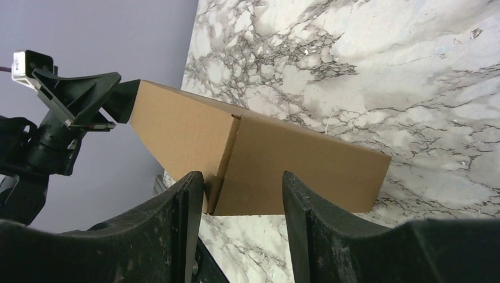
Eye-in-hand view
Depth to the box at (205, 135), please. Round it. 16 cm
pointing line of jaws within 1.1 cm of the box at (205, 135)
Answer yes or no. no
